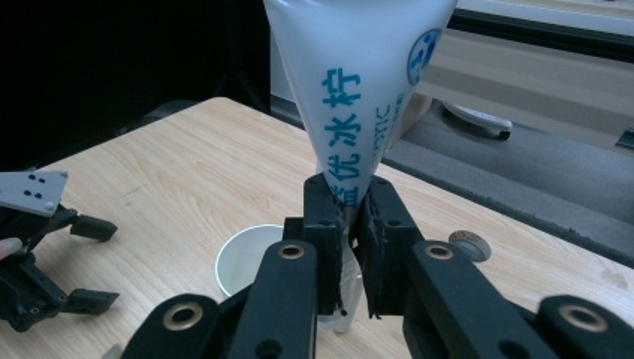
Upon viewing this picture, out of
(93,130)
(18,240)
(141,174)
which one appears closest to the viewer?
(18,240)

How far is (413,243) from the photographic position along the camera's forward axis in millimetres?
77

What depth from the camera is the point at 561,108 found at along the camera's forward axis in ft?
3.842

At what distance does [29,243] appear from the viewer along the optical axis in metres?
0.280

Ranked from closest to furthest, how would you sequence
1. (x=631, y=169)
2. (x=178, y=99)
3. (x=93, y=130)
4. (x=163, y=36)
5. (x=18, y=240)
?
(x=18, y=240), (x=93, y=130), (x=163, y=36), (x=178, y=99), (x=631, y=169)

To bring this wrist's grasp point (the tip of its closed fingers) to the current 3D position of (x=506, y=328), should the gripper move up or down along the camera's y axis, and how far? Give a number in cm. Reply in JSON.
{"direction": "down", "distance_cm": 1.7}

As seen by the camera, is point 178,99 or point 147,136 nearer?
point 147,136

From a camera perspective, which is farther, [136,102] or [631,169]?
[631,169]

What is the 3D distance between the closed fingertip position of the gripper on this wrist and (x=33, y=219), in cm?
28.2

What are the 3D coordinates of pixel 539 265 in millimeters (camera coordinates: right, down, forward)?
(261, 101, 377)

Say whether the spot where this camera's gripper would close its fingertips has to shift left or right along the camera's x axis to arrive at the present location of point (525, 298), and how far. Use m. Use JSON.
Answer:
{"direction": "right", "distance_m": 0.213}

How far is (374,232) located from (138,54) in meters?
1.303

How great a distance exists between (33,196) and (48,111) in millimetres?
932

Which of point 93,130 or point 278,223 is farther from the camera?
point 93,130

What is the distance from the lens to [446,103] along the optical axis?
76.87 inches

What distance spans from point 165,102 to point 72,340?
1.177 metres

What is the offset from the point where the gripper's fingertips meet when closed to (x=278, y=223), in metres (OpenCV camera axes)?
(-0.056, 0.049, 0.298)

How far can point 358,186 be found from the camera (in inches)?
3.36

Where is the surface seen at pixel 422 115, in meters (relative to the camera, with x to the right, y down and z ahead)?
(0.652, -0.389, 1.997)

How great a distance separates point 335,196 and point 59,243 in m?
0.418

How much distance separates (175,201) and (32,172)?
174 millimetres

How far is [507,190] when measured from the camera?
1.485 metres

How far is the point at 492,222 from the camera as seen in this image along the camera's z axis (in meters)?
0.431

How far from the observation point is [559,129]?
1210 millimetres

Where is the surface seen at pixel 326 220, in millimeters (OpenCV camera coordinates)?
(2, 10, 79)

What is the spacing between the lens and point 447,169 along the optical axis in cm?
159.3

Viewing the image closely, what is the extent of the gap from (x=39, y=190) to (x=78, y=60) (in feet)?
3.088
